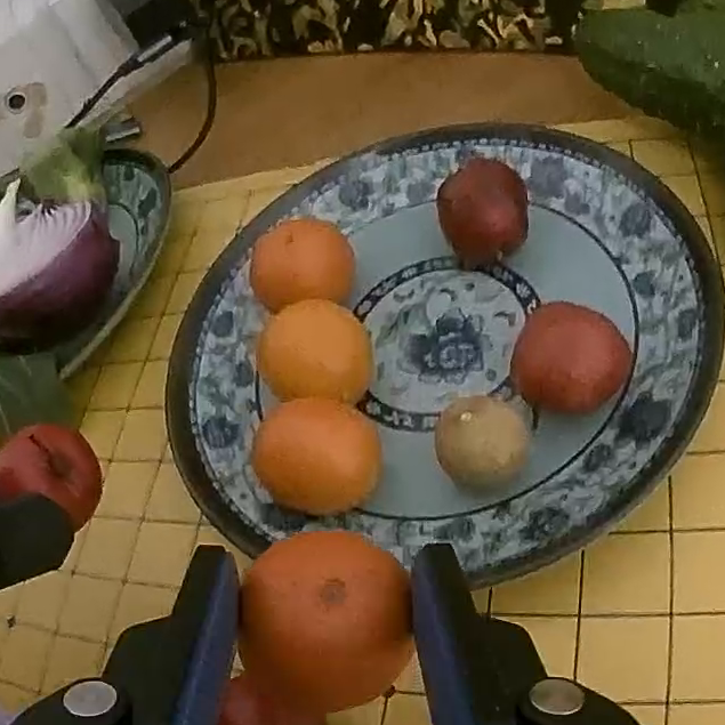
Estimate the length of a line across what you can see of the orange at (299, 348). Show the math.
Physical size ≈ 3.3 cm
Edge pixels: (257, 347), (371, 351)
Size in pixels = √((371 − 257)² + (351 − 347)²) = 114 px
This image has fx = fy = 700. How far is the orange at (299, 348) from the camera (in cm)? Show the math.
Distance = focal length × physical size / size in pixels = 700 × 3.3 / 114 = 20.3 cm
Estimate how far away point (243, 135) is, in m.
0.350
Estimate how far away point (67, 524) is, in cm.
15.7
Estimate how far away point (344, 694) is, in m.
0.115
